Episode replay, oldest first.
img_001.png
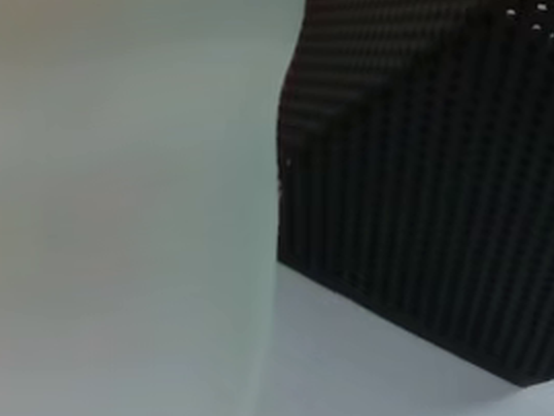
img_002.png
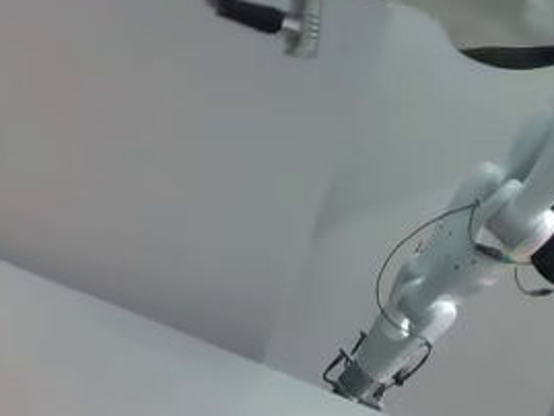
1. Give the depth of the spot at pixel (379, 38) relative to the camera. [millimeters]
779 millimeters.
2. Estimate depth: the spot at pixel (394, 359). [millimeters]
1954 millimeters.
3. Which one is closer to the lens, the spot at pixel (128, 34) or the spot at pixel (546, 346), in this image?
The spot at pixel (128, 34).
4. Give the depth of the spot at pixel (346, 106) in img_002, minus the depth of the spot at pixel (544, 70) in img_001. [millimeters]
620 millimeters.
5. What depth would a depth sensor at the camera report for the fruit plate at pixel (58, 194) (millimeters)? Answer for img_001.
184 millimeters.
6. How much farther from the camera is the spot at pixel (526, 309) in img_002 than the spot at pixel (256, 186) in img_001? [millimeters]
2340 millimeters.
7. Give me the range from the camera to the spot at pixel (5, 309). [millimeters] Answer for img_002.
660 millimeters.
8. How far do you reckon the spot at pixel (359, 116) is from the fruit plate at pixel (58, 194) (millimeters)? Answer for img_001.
46 millimeters.
